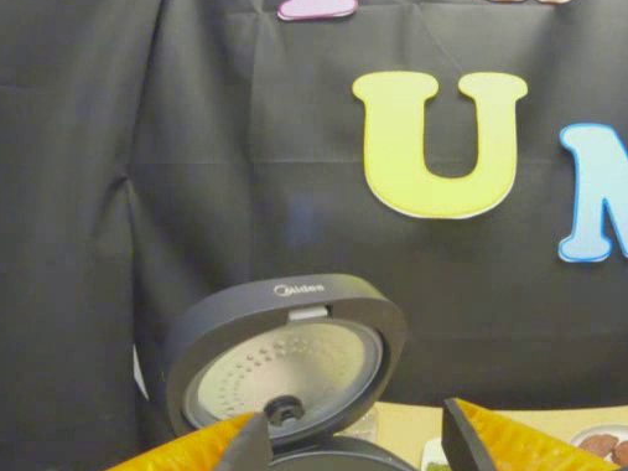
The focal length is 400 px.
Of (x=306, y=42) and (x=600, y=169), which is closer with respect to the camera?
(x=600, y=169)

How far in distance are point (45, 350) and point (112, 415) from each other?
253 millimetres

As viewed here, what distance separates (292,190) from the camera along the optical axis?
0.818 meters

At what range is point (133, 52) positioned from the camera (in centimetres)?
82.9

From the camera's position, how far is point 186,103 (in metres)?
0.844

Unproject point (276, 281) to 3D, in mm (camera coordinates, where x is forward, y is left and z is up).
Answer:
(311, 30, -42)

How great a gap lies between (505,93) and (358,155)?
33.8 centimetres

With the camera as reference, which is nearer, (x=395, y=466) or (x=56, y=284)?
(x=395, y=466)

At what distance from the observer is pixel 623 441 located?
0.469 meters

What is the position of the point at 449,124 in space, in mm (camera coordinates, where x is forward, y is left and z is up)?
(721, -263, 249)

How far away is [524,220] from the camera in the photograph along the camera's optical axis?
696 mm

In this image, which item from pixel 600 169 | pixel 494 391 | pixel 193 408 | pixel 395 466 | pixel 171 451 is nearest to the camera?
pixel 171 451

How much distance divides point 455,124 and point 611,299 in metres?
0.542

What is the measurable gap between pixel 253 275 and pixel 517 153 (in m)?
0.625

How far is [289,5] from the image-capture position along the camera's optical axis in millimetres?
772

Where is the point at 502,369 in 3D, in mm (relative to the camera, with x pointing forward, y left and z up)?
(735, -395, -333)

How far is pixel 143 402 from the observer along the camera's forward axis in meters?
0.892

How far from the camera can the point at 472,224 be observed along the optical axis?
0.724m

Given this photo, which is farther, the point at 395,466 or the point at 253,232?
the point at 253,232

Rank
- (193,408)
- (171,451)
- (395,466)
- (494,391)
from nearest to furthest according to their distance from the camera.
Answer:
1. (171,451)
2. (193,408)
3. (395,466)
4. (494,391)

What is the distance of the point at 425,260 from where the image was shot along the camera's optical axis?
75.6cm

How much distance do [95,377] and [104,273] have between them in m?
0.273

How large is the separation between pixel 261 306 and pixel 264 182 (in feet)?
1.904
